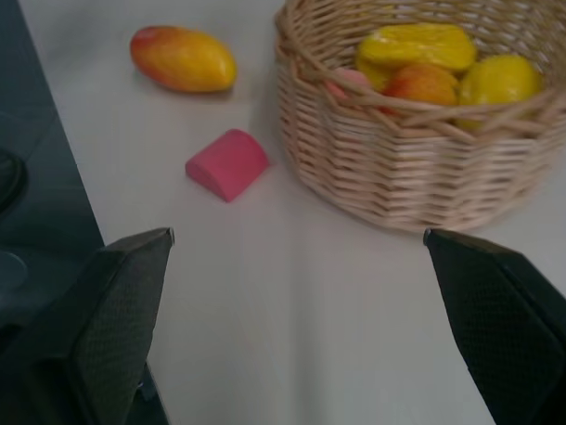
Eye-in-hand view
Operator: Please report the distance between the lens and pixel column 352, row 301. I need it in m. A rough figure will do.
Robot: 0.22 m
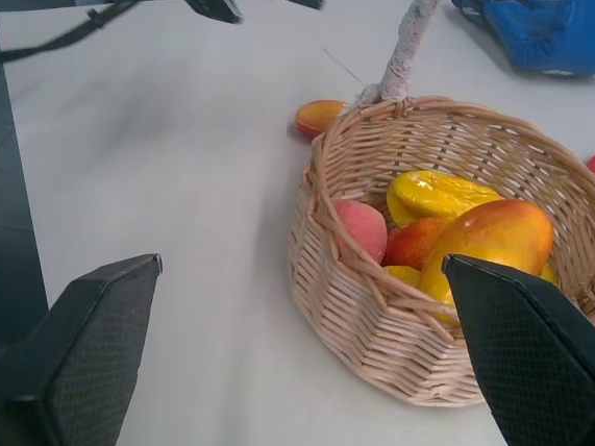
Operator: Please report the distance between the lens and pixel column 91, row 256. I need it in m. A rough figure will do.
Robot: 0.31 m
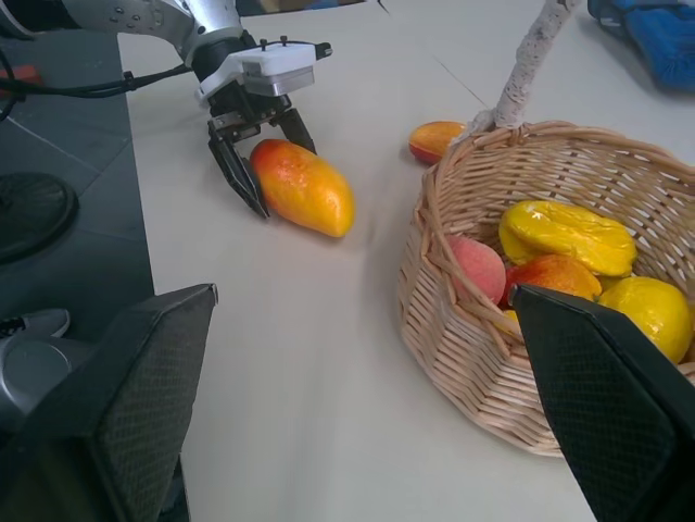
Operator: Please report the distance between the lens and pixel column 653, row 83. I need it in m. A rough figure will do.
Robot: 0.54 m
